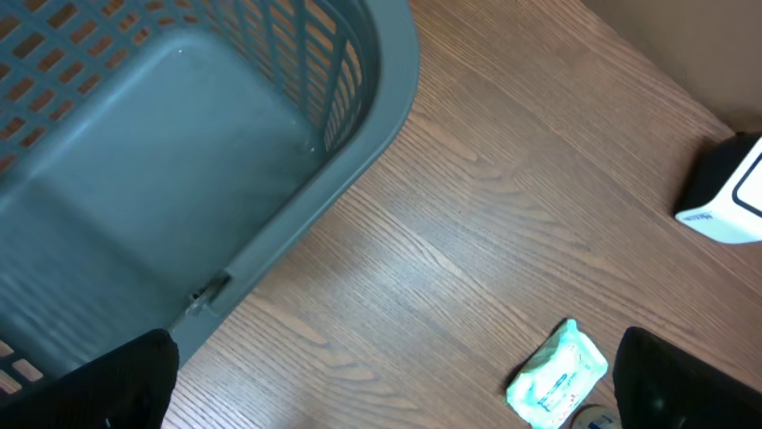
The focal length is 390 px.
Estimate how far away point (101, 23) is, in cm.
35.2
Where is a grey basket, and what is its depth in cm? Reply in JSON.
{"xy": [203, 112], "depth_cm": 43.6}
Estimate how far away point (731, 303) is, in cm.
50.9
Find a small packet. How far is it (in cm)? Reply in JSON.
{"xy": [556, 379], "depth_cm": 44.7}
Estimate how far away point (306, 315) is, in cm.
44.4
